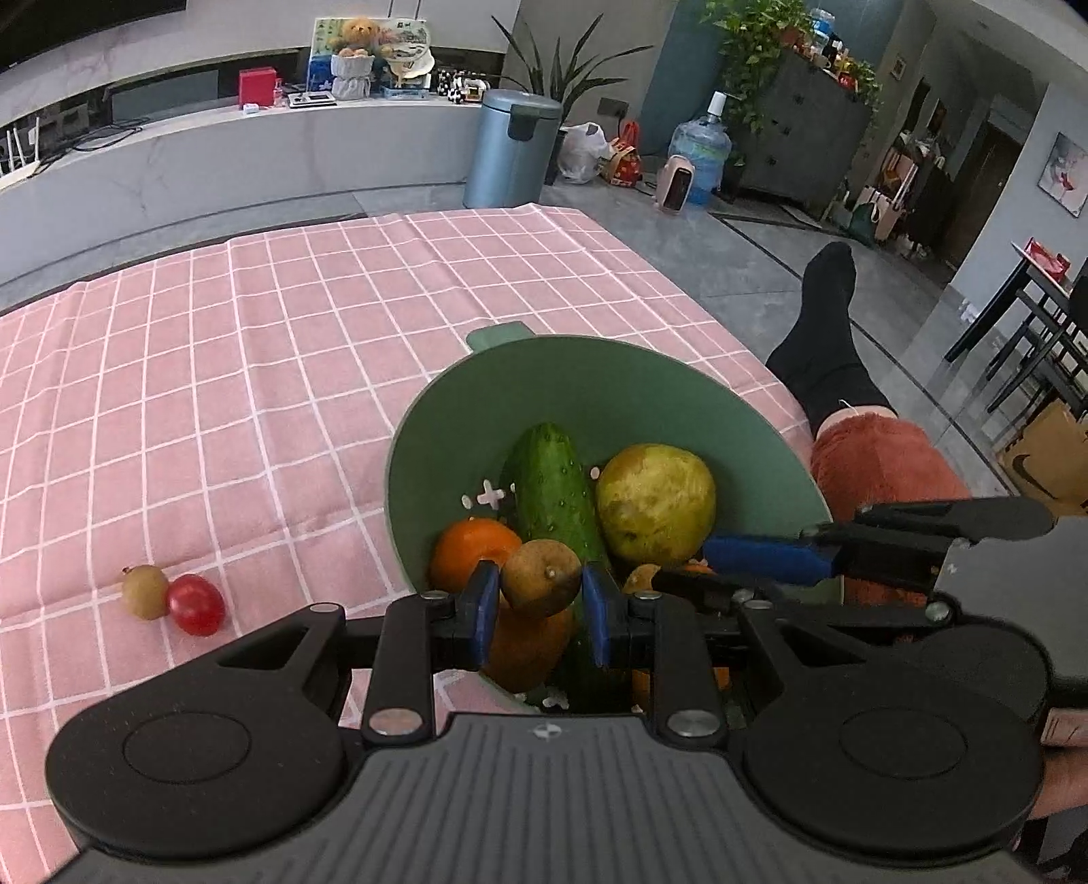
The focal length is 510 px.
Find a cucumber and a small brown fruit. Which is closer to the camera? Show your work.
Cucumber: at (553, 495), depth ~ 23.7 cm
Small brown fruit: at (145, 584), depth ~ 17.4 cm
Compare the depths: 17.4 < 23.7
Closer: small brown fruit
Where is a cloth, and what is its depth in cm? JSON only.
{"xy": [870, 458], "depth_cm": 27.9}
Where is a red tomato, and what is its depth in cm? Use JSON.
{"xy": [194, 602], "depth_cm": 17.8}
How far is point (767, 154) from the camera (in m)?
2.21
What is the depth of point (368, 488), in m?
0.26
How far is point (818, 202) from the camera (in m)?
2.72
